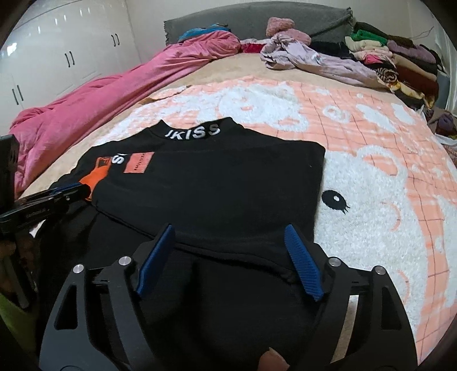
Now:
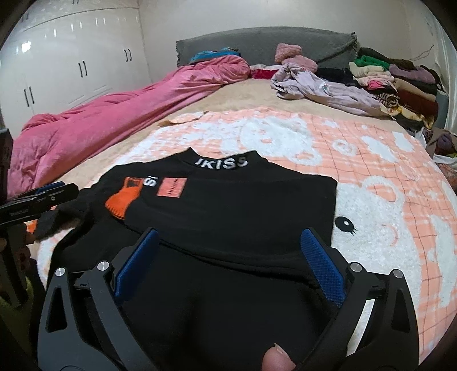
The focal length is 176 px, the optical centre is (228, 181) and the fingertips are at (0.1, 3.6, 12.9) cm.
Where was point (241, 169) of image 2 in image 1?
[212, 137]
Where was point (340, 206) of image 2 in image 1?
[329, 177]
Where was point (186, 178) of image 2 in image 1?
[154, 151]
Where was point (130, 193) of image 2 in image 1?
[99, 173]
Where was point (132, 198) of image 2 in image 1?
[100, 178]
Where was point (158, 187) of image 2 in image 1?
[125, 164]
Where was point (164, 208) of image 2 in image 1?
[128, 185]
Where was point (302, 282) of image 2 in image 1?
[273, 274]
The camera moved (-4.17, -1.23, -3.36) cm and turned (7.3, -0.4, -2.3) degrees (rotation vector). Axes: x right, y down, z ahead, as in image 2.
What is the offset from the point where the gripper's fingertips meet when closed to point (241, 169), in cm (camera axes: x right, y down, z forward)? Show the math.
Match in image 1: (212, 137)
Lens distortion: small
Corrected for the turn = (212, 137) rotated by (-7.3, 0.4, 2.3) degrees = (215, 160)
Parallax in x = 215 − 241 = -26 px
Pixels from centre = 215 − 228 = -13 px
Depth = (focal length × move right − pixels from centre × move ahead) / parallax = (176 × (-4.17) − (-13) × (-3.36)) / (-26) = (-733.92 − 43.68) / (-26) = -777.6 / (-26) = 29.9 cm
Right of the camera ≈ 2.2 cm
Down from the camera ≈ -2.2 cm
From the fingertips = (right, down, depth) − fingertips = (2.2, -2.2, 29.9) − (0.1, 3.6, 12.9) = (2.1, -5.8, 17.0) cm
If I closed now, would that point be between the fingertips? no
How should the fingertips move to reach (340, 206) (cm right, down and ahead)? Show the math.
Match in image 1: (329, 177)
Lens distortion: too large to triangulate
Depth ≈ 22.2 cm
Right of the camera ≈ 16.6 cm
Down from the camera ≈ 3.6 cm
From the fingertips = (right, down, depth) − fingertips = (16.6, 3.6, 22.2) − (0.1, 3.6, 12.9) = (16.5, 0.0, 9.3) cm
If I closed now, would that point be between the fingertips? no
